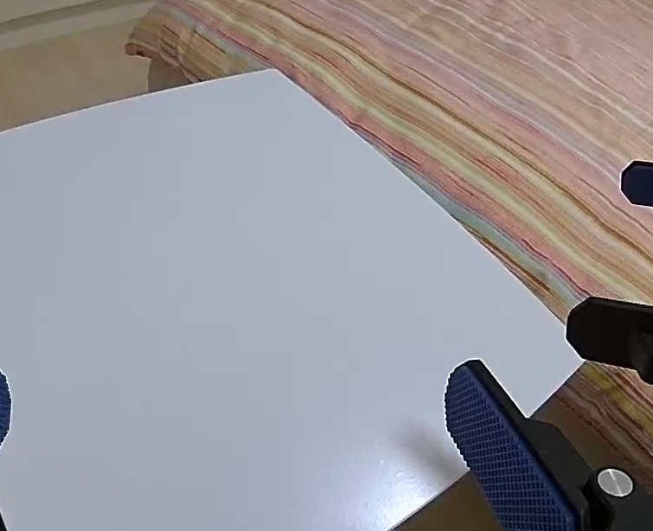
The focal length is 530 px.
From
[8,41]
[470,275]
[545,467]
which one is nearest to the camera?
[545,467]

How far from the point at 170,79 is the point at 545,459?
3.161 ft

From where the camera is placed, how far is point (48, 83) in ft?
4.190

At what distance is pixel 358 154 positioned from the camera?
1.413 ft

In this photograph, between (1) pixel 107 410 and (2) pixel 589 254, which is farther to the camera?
(2) pixel 589 254

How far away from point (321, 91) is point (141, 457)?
0.591 m

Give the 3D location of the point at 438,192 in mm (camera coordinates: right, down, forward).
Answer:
(133, -83, 613)

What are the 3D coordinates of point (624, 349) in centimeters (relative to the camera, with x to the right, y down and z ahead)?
(8.0, 2.3, 12.4)

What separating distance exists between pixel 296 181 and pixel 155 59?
2.165 ft

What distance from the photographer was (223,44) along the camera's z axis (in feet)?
2.619

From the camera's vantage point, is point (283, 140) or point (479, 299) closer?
point (479, 299)

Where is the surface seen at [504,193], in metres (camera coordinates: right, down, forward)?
(0.213, -0.081, 0.602)

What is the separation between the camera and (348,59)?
74.6 centimetres

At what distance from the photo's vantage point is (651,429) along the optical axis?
456 mm

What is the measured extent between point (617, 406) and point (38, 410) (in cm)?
51.7

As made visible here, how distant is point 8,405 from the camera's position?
9.9 centimetres

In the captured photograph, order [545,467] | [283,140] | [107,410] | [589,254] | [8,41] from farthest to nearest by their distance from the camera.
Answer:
[8,41]
[589,254]
[283,140]
[107,410]
[545,467]

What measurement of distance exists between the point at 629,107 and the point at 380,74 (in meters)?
0.502

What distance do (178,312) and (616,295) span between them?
0.466 metres

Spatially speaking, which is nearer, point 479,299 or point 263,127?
point 479,299

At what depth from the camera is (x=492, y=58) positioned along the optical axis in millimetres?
842

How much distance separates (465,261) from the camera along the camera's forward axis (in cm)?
36.8

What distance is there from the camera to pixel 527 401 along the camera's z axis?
0.296 metres
